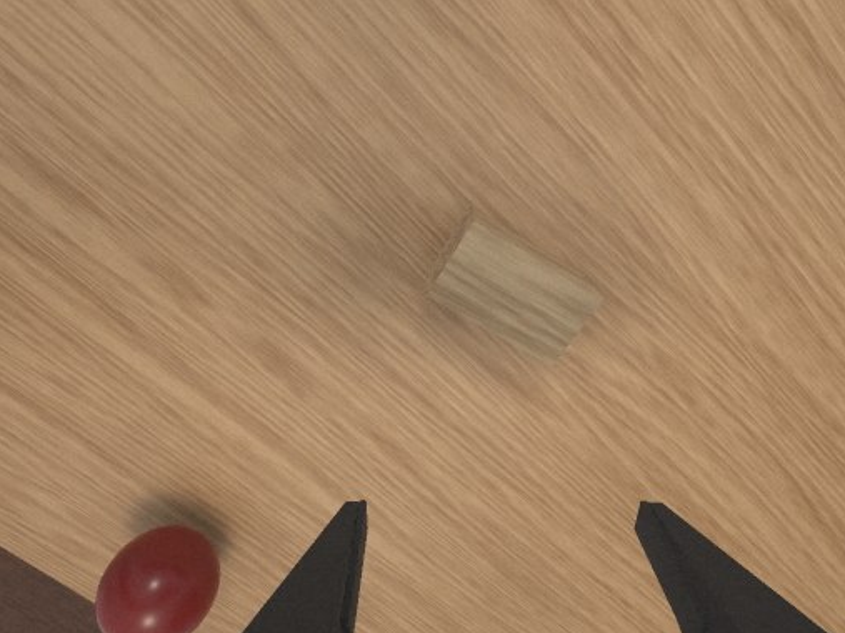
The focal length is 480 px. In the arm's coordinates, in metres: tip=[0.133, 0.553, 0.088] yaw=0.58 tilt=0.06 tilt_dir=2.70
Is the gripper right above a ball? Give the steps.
Ball: at (157, 588)
Where the gripper would land: (479, 364)
Gap right in the picture ≈ -0.151 m
Gap up in the picture ≈ -0.098 m
Picture right, in the arm's axes = (cos(yaw), sin(yaw)) = (cos(0.58), sin(0.58)) = (0.836, 0.548)
Picture up, in the arm's axes = (-sin(yaw), cos(yaw)) = (-0.548, 0.836)
Move = gap right × picture right + gap up × picture up = -0.151 × (0.836, 0.548) + (-0.098) × (-0.548, 0.836) = (-0.073, -0.165) m
New position = tip + move = (0.133, 0.553) + (-0.073, -0.165) = (0.060, 0.388) m
Length of the move = √((-0.073)² + (-0.165)²) = 0.180 m
Lined up (within 0.02 m)? 0.180 ≥ 0.02, so no
